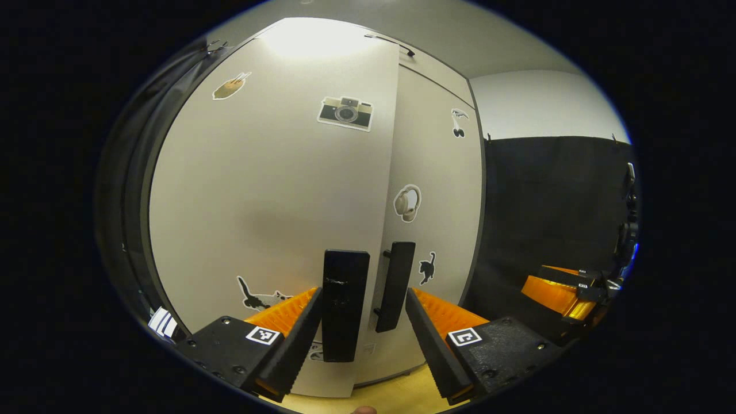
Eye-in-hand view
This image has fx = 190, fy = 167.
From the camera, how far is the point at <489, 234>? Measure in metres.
0.860 metres.
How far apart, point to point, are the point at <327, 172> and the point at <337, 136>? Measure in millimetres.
39 millimetres.
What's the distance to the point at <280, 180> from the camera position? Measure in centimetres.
13.1 centimetres.
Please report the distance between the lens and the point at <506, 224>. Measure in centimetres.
78.9 centimetres.
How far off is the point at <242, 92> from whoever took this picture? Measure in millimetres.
109 millimetres.
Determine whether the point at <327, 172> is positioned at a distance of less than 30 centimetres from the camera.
Yep.
